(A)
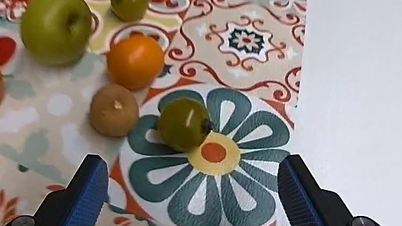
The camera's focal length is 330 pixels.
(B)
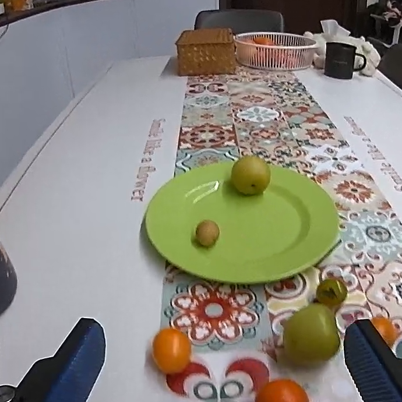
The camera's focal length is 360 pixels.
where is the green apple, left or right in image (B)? right
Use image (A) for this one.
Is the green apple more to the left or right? left
